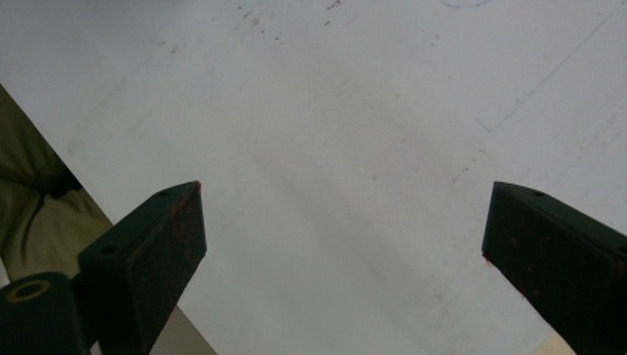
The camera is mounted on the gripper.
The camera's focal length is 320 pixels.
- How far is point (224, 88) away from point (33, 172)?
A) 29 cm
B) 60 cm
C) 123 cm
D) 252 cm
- A) 29 cm
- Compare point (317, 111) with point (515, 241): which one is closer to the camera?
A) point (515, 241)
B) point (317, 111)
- A) point (515, 241)
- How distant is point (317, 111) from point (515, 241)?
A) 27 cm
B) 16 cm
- B) 16 cm
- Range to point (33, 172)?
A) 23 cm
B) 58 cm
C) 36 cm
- C) 36 cm
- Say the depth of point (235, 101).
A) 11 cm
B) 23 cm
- B) 23 cm
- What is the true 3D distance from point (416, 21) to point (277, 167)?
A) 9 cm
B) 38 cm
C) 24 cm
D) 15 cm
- D) 15 cm
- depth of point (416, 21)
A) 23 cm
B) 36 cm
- A) 23 cm
